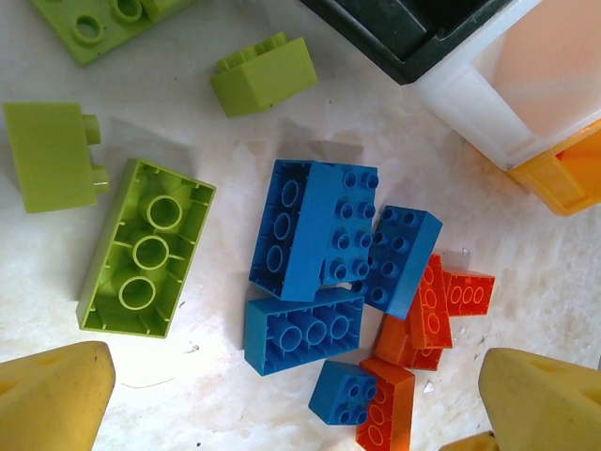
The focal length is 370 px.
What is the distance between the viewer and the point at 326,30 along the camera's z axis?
0.191 meters

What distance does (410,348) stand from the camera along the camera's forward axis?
9.57 inches

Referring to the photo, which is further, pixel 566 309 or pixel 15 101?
pixel 566 309

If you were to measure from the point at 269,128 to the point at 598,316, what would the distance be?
1.978ft

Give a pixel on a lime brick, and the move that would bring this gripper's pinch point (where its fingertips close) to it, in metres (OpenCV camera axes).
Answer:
[146, 246], offset (-0.058, -0.027, 0.049)

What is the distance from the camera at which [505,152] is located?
0.242 m

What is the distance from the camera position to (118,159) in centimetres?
14.7

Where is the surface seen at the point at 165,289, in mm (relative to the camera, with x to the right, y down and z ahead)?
(-52, 25, 150)

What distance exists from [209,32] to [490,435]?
302 mm

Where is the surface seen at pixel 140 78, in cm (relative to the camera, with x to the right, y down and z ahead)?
(-6.1, -6.0, 14.6)

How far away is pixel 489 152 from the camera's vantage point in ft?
0.789

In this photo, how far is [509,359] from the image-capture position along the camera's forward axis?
0.083 m

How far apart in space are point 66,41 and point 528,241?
401 mm

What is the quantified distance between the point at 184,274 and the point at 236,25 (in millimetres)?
112

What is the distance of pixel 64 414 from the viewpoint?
0.076m

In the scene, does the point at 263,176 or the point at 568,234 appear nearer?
the point at 263,176

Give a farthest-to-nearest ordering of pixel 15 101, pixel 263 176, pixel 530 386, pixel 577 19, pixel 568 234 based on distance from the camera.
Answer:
pixel 568 234 > pixel 577 19 > pixel 263 176 > pixel 15 101 > pixel 530 386

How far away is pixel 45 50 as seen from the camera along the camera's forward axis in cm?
12.8
